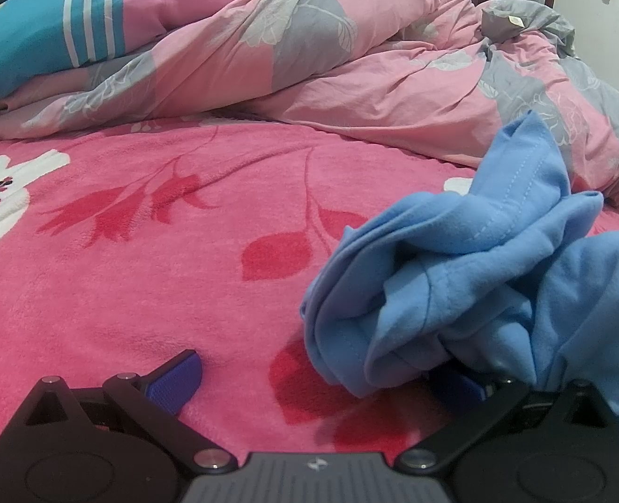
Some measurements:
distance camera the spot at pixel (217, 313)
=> 16.6 centimetres.
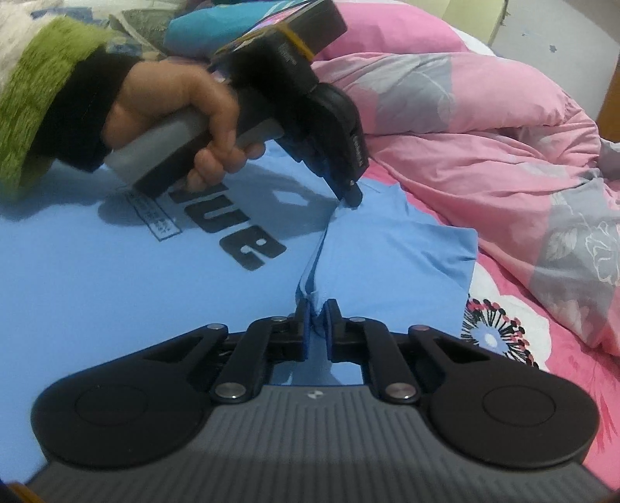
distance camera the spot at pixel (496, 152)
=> 40.1 centimetres.
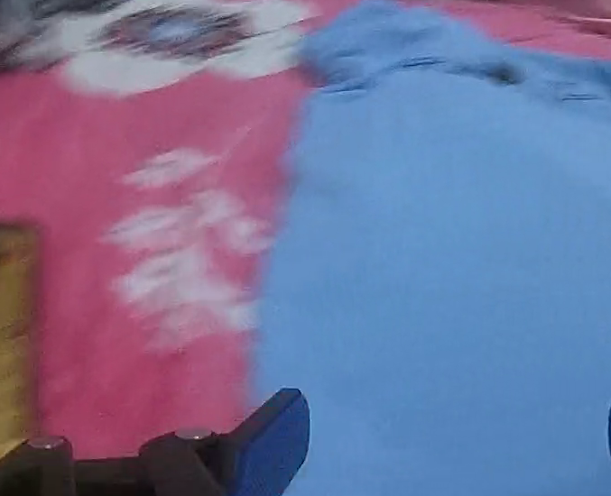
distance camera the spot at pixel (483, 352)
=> 25.8 centimetres.
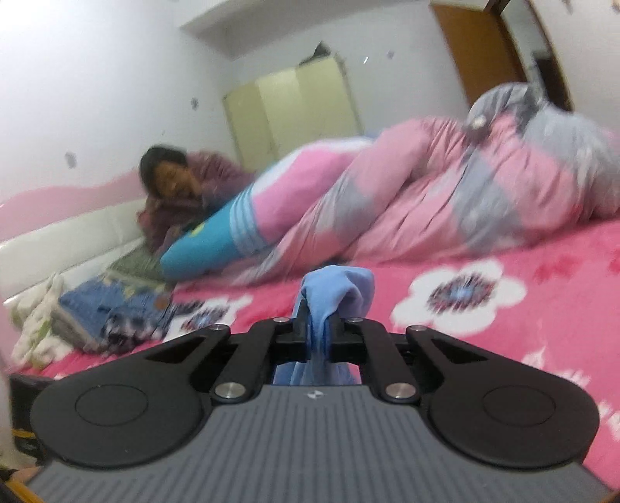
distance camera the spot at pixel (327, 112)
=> 213.8 centimetres.
